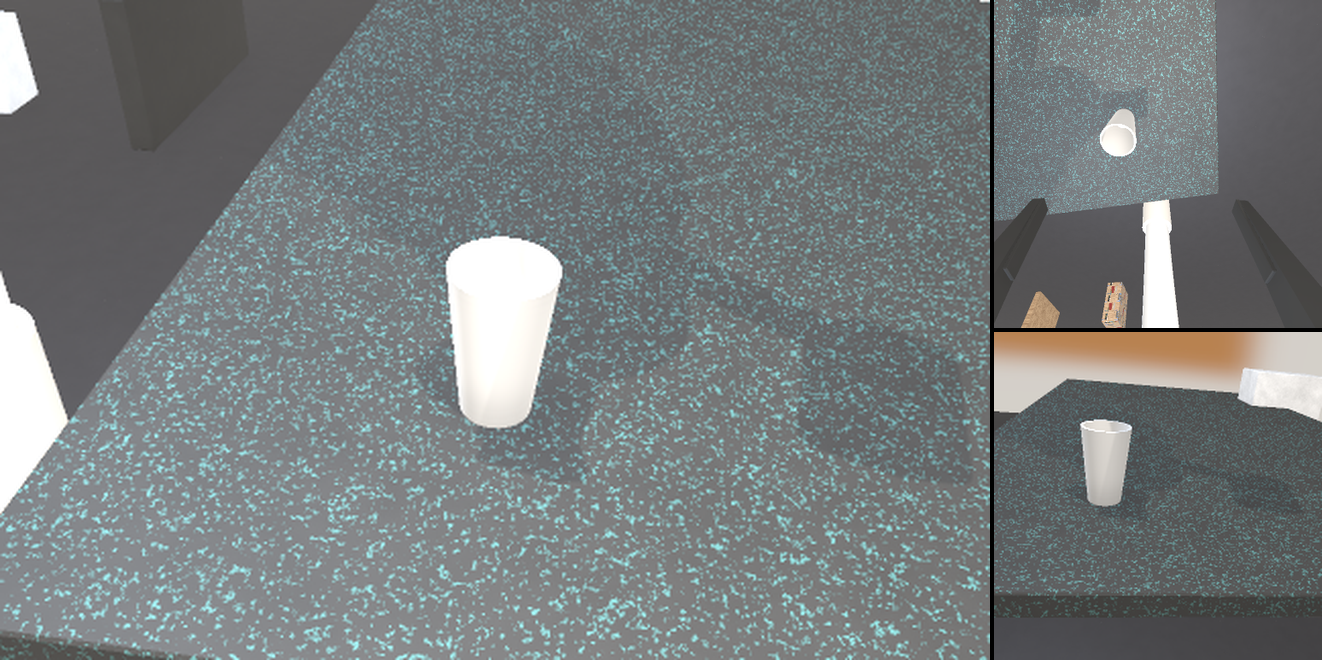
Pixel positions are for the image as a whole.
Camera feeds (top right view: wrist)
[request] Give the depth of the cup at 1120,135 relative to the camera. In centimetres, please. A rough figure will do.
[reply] Roughly 46 cm
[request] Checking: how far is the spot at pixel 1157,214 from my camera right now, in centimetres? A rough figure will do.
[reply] Roughly 65 cm
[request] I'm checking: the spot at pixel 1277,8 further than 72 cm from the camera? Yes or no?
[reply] Yes
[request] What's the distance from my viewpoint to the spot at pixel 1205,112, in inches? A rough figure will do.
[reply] Roughly 19 in
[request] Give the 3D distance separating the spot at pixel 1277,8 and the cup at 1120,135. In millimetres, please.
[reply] Roughly 1117 mm
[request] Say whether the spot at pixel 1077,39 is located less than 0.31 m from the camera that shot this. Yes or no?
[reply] No
